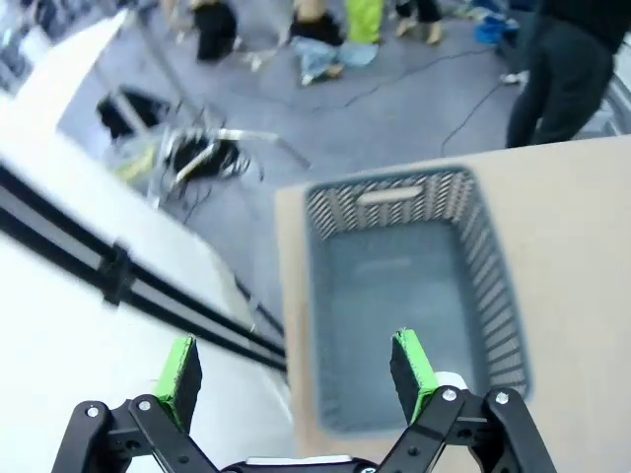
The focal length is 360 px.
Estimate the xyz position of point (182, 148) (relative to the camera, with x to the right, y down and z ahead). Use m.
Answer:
(-0.727, -0.549, 1.936)

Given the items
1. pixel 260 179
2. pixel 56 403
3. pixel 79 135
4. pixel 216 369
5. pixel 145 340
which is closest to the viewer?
pixel 56 403

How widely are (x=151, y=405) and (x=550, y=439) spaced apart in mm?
503

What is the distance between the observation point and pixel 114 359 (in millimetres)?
547

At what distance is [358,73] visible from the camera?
1.983 meters

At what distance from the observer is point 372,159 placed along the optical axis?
5.505 ft

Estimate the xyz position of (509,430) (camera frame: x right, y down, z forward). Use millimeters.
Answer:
(55, 51, 77)

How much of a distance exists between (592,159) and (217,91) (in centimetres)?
221.1

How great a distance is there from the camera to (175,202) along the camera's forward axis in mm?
1837

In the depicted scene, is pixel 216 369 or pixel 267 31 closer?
pixel 216 369

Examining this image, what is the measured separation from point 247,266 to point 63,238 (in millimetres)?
1323

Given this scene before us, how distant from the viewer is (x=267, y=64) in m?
2.217

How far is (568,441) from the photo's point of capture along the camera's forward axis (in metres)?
0.340

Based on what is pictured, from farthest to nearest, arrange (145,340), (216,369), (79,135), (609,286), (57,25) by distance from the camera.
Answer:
(57,25), (79,135), (216,369), (145,340), (609,286)

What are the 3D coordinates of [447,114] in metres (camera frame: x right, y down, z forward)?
(0.727, -0.675, 1.705)

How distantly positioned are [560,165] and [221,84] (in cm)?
221.1

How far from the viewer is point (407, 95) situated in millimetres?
1824

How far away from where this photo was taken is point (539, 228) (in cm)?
48.6

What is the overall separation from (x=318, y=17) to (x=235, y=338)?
5.722 ft

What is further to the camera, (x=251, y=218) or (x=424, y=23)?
(x=424, y=23)

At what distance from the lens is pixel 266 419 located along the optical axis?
963 mm

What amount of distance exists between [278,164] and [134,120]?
0.933 metres

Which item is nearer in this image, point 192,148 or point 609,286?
point 609,286
